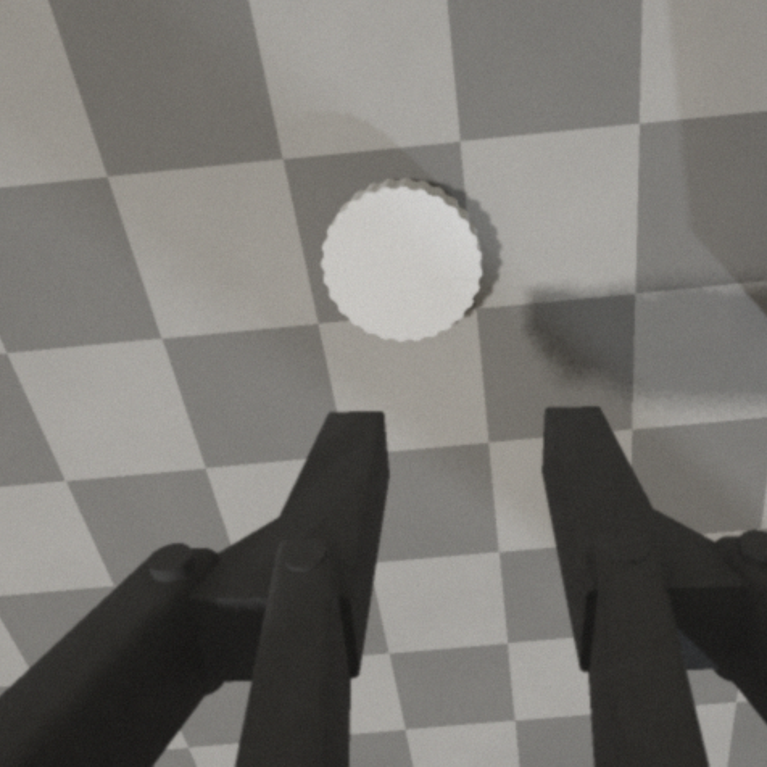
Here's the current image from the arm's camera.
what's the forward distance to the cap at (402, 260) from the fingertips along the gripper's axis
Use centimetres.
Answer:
6.6 centimetres or so.
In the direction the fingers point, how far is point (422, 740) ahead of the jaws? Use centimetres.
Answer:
About 7.4 centimetres, forward only.
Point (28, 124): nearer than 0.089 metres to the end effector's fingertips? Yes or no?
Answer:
No
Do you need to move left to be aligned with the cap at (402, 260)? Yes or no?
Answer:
Yes
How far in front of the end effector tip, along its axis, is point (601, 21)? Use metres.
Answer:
0.078 metres along the approach axis.
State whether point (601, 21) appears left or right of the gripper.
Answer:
Right, judging by the image.
